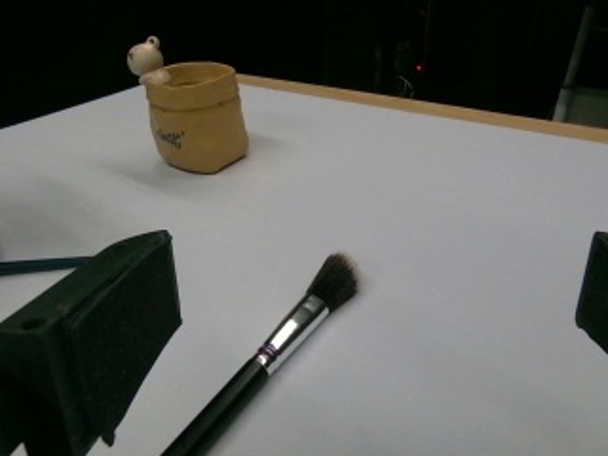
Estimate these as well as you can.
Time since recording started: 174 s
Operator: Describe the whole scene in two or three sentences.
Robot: A makeup brush with a black handle and a silver ferrule lies on a white tabletop between two dark gripper fingers. Further back stands a tan, sack-shaped pot with a small pale animal figure on its rim. The background beyond the table's wooden edge is mostly dark.
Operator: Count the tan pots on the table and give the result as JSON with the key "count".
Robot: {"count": 1}
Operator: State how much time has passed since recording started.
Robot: 174 s
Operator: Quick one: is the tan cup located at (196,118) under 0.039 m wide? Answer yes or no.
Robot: No
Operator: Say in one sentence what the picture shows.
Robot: The picture shows a gripper's view of a white table with a dark makeup brush in front and a tan pot decorated with a little animal figure behind it.
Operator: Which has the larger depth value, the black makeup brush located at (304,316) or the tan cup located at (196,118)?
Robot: The tan cup
